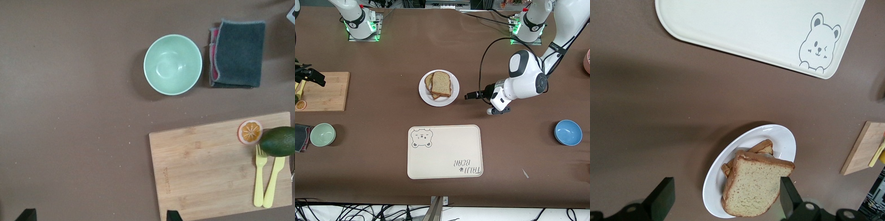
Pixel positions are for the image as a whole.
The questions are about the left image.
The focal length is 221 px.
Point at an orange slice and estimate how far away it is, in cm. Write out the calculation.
Position in the image: (250, 131)
Edges: (237, 130), (262, 134)
Apparent span = sqrt((262 - 237)^2 + (134 - 130)^2) = 25 px
Physical span: about 5.9 cm
Distance from the camera = focal length * physical span / apparent span = 221 * 5.9 / 25 = 52.2 cm
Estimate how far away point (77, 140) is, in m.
0.532
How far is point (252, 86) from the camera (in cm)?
49.1
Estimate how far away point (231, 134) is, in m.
0.511
